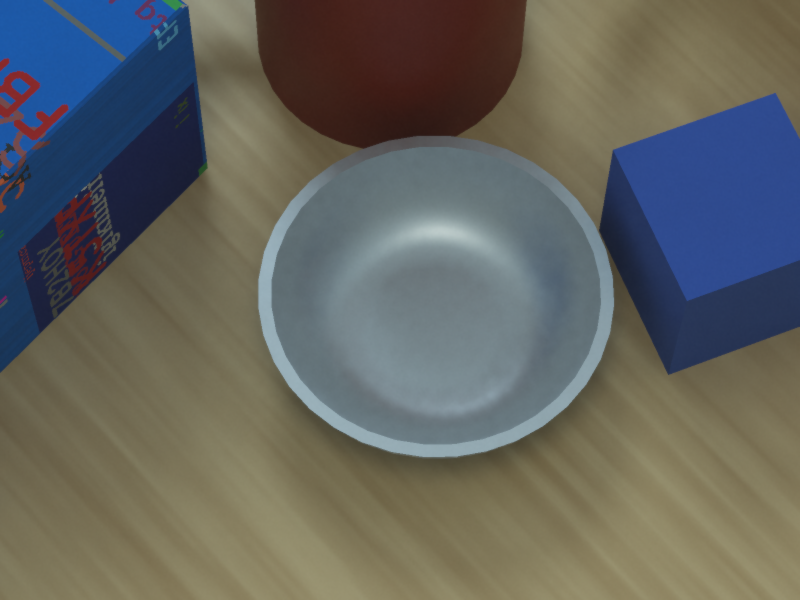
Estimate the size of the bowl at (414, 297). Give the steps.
Physical size ≈ 8.1 cm
Edge pixels: (258, 297), (613, 297)
Apparent size = 613 − 258 = 355 px
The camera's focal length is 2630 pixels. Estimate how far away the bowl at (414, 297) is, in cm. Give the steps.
Distance = focal length × physical size / apparent size = 2630 × 8.1 / 355 = 60.0 cm
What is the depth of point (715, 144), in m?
0.60
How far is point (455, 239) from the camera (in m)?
0.63
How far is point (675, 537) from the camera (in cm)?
60.3
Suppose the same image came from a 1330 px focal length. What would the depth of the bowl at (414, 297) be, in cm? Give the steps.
Distance = focal length × physical size / apparent size = 1330 × 8.1 / 355 = 30.3 cm
